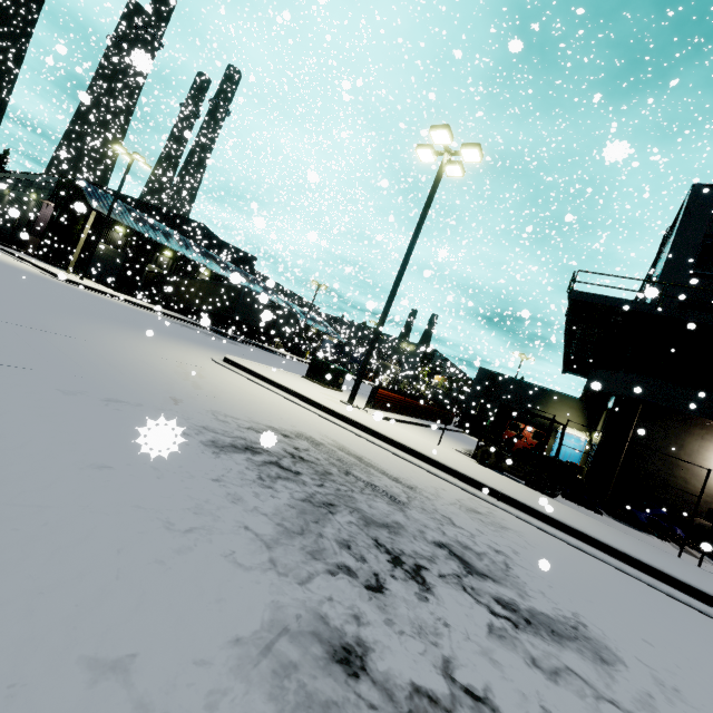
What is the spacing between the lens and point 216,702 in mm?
1511

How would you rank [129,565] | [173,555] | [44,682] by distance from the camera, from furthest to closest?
[173,555]
[129,565]
[44,682]

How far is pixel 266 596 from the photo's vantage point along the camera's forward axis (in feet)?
7.28

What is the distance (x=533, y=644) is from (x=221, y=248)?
47337 millimetres

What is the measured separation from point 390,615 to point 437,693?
22.0 inches

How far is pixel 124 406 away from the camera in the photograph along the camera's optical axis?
15.0ft

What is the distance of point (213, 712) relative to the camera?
147cm

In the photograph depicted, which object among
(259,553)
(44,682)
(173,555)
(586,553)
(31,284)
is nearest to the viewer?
(44,682)

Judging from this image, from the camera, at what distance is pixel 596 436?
19.6 m

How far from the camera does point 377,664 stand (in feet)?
6.69

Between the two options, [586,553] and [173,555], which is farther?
[586,553]

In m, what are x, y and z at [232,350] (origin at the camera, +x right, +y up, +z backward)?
(-6.93, 0.34, -19.88)

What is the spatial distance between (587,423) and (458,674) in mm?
25589

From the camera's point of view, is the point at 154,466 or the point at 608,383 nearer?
the point at 154,466

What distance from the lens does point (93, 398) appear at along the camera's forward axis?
443 cm

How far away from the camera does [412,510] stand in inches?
193

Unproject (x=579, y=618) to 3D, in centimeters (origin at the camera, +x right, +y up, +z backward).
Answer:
(228, -267, -363)

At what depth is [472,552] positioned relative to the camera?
4.28 m

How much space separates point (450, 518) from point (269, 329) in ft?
101

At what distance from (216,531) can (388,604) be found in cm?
138

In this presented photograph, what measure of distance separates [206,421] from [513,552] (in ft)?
15.4

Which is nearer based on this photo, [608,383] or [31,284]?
[31,284]

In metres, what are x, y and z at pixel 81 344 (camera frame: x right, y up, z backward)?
(-5.43, 0.23, -7.05)
